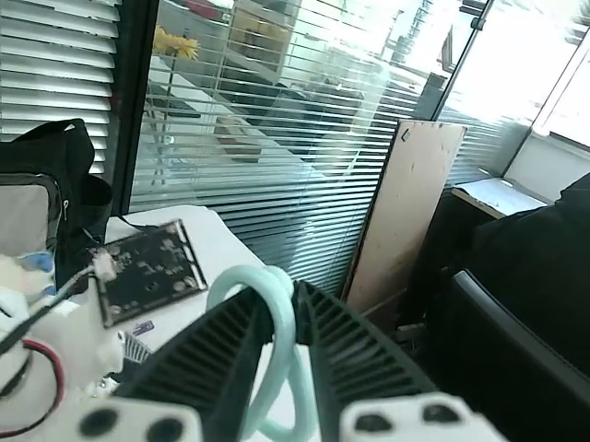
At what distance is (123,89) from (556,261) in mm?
737

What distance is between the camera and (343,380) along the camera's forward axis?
0.090m

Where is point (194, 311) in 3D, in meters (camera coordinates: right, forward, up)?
(-0.162, 0.608, -0.132)

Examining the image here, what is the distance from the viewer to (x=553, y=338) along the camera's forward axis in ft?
2.088

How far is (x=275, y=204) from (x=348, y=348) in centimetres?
99.2

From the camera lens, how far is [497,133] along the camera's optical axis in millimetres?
1705

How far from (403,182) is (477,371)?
781 millimetres

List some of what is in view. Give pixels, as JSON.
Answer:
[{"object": "pale teal strap", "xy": [241, 282]}]

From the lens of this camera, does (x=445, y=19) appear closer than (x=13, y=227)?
No

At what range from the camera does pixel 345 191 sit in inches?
49.56

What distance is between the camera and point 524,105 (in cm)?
174.7

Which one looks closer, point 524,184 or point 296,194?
point 296,194

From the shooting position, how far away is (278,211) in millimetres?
1108

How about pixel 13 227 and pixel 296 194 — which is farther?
pixel 296 194

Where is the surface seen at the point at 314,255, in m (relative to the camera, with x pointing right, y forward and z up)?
(0.032, 1.322, -0.109)

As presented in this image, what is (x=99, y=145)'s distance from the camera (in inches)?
27.00

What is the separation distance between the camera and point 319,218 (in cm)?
124.2

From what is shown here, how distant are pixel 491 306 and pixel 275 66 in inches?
24.61
